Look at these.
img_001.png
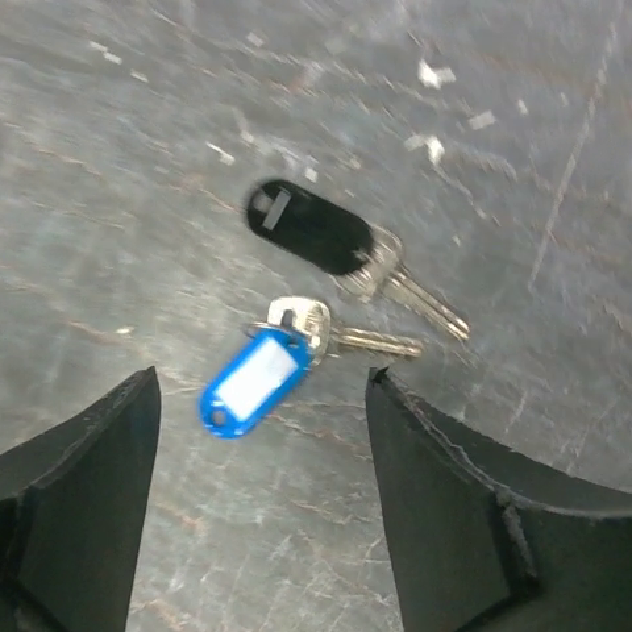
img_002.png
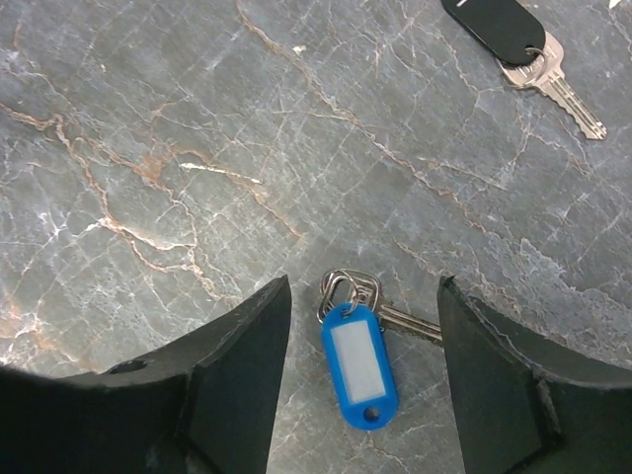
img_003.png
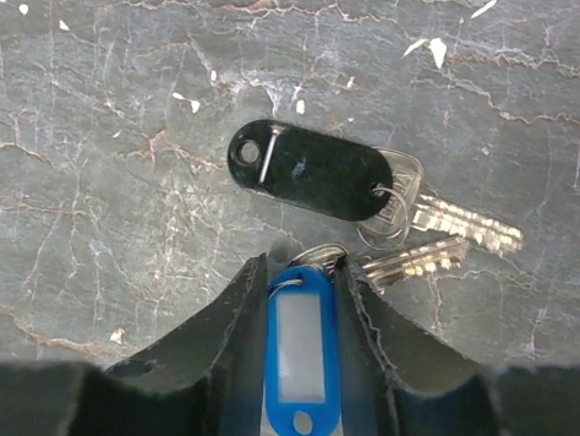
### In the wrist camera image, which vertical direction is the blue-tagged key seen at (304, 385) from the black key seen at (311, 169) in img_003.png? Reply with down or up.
down

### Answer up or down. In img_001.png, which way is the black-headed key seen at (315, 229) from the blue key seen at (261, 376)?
up

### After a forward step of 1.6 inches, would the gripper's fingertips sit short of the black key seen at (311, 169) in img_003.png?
no

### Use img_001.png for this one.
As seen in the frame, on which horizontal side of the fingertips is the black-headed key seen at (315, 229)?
right

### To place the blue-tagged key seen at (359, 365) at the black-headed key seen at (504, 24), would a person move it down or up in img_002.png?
up

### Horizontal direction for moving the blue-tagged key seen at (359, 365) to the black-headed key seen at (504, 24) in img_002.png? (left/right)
right

